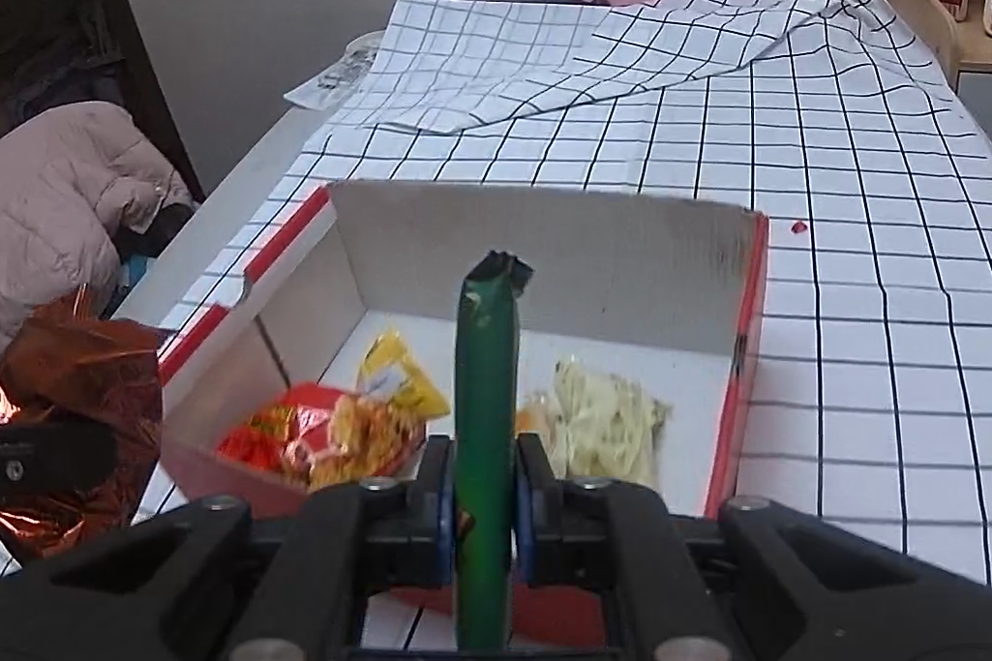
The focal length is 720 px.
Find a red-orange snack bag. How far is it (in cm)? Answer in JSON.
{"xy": [317, 437], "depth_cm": 34.9}
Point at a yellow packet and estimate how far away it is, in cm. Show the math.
Position in the image: (388, 373)
Edge pixels: (369, 349), (421, 420)
Apparent span = √((421 − 369)² + (420 − 349)²) = 88 px
Real span ≈ 5.2 cm
Distance from the camera = focal length × real span ÷ apparent span = 720 × 5.2 ÷ 88 = 42.5 cm
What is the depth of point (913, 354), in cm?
39.0
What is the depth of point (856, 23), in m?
0.715
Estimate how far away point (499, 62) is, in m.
0.834
